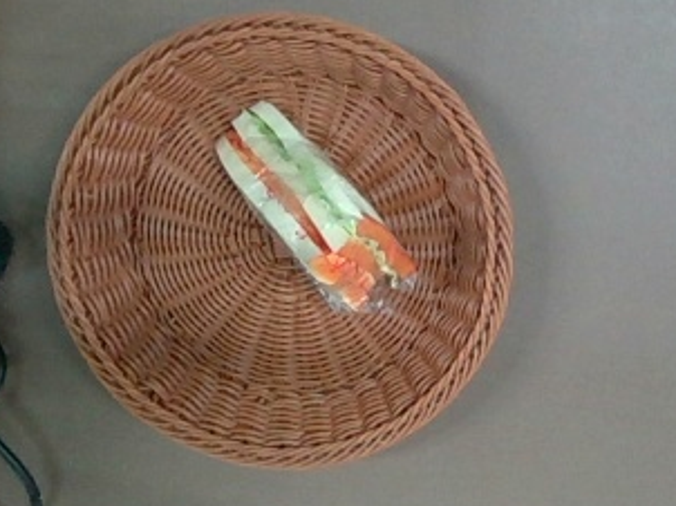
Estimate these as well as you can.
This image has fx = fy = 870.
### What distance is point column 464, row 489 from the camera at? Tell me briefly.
The camera sees point column 464, row 489 at a depth of 0.629 meters.

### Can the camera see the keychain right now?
no

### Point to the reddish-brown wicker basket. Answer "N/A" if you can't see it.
column 171, row 345

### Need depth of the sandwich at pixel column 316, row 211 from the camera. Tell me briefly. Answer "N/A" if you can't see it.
Along the camera's viewing axis, the sandwich at pixel column 316, row 211 is 0.541 meters out.

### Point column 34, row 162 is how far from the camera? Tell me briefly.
Relative to the camera, point column 34, row 162 sits at a depth of 0.627 meters.

